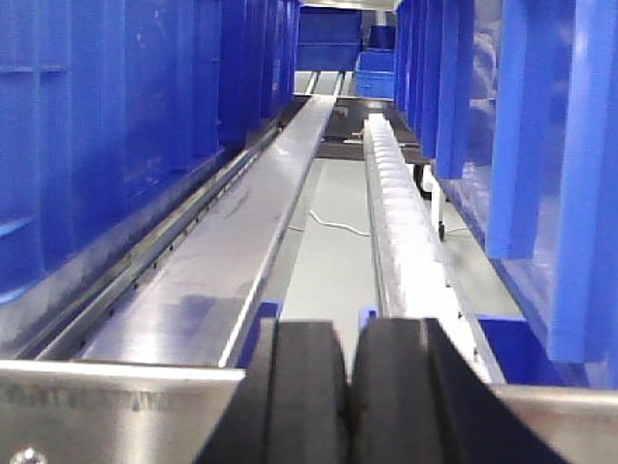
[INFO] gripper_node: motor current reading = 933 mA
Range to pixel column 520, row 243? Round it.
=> Depth: 29 cm.
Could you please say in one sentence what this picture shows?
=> The picture shows a close-up view along metal rails and a strip of white rollers, with blue plastic containers on both sides and dark gripper fingers at the bottom.
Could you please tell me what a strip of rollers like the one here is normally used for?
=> It is normally used to let boxes or bins slide along easily.
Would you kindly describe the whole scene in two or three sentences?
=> The camera looks along a metal rack or conveyor lane, with large blue plastic surfaces lining the left and right sides. A flat metal rail and a row of white rollers run away from the camera, with a pale floor and a thin white cable visible between them. More blue containers can be seen at the far end, and two dark gripper fingers are in the foreground.
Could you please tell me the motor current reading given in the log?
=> 933 mA
